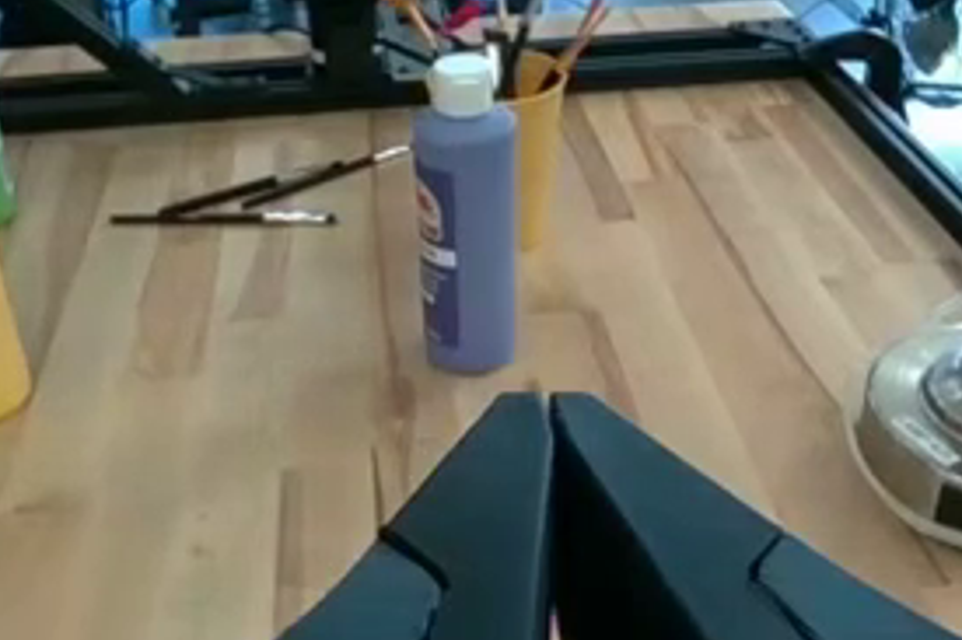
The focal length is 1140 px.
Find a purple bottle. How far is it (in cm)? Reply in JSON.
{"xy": [460, 131], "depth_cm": 52.7}
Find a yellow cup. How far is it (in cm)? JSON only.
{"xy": [547, 96], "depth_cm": 63.3}
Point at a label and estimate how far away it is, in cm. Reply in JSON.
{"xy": [439, 197], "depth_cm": 54.5}
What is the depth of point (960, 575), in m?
0.46
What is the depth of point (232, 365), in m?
0.61
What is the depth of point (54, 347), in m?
0.63
